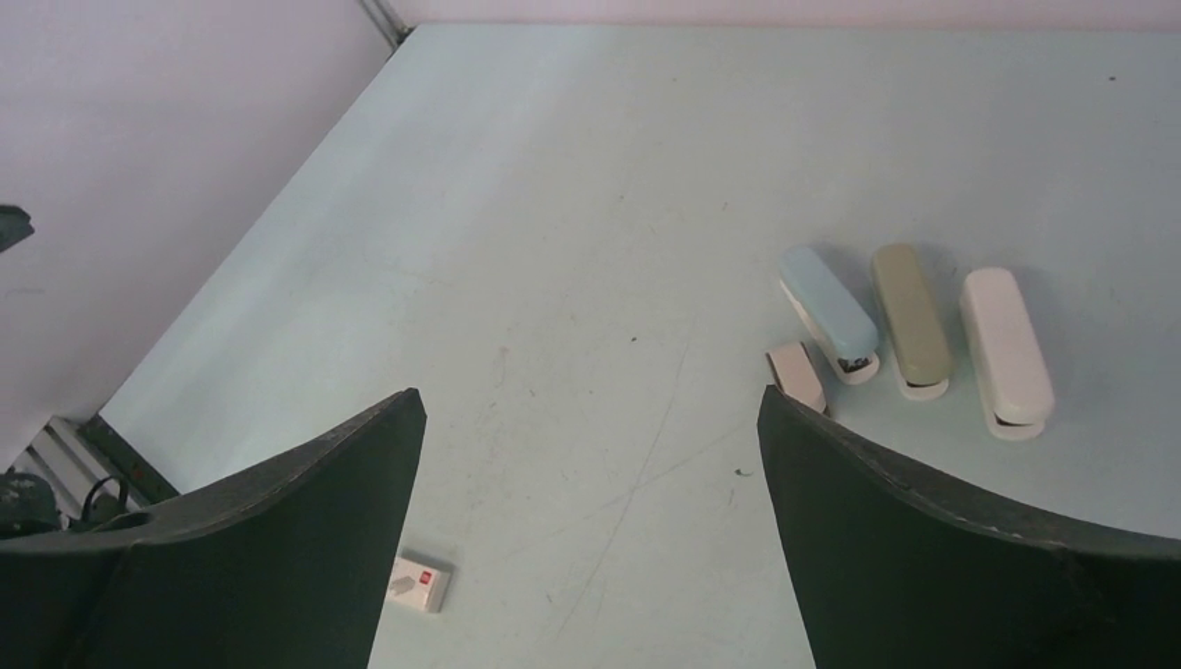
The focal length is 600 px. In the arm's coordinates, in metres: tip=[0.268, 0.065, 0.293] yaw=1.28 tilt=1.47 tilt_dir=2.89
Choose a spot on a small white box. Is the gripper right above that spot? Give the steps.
Small white box: at (415, 588)
Where the gripper would land: (754, 590)
Error right in the image: about -0.242 m
Error up in the image: about 0.012 m
Image right, in the arm's axes = (cos(yaw), sin(yaw)) = (cos(1.28), sin(1.28)) = (0.287, 0.958)
Image up, in the arm's axes = (-sin(yaw), cos(yaw)) = (-0.958, 0.287)
Move = error right * image right + error up * image up = -0.242 * (0.287, 0.958) + 0.012 * (-0.958, 0.287) = (-0.081, -0.228) m
Target = tip + move = (0.268, 0.065) + (-0.081, -0.228) = (0.187, -0.163) m
Length of the move = sqrt((-0.081)^2 + (-0.228)^2) = 0.242 m
Lined up (within 0.02 m)? 0.242 >= 0.02, so no
